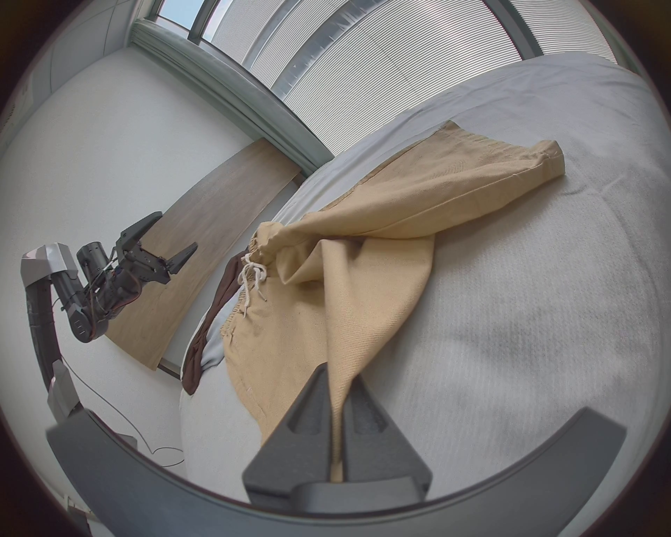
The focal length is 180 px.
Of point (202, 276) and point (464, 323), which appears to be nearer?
point (464, 323)

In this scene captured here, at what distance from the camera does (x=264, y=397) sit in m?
0.137

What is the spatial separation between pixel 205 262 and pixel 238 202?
38.9 cm

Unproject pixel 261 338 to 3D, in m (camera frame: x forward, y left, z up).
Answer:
(0.198, 0.086, -0.083)

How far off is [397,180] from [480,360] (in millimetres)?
224

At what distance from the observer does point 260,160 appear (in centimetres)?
103.9

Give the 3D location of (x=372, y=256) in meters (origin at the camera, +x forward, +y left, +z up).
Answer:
(0.120, -0.025, 0.008)

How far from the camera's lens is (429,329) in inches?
3.66

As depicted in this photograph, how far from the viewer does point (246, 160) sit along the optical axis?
0.981 m

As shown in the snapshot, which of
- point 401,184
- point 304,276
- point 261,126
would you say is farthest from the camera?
point 261,126

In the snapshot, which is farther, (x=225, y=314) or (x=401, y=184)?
(x=225, y=314)

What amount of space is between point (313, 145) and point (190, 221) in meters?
0.859

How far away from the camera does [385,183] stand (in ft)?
0.785

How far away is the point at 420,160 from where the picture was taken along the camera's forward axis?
209mm

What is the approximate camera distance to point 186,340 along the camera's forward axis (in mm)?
668

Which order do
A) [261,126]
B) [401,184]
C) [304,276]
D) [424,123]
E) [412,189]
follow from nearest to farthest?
[412,189]
[304,276]
[401,184]
[424,123]
[261,126]

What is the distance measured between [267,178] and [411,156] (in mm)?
1064

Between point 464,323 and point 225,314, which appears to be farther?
point 225,314

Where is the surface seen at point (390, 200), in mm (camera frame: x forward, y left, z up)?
(107, -35, 43)

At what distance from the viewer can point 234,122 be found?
0.971m

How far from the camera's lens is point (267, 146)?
1078 mm

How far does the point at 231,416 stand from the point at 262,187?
1149 mm

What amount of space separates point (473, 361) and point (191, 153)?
1.390 metres
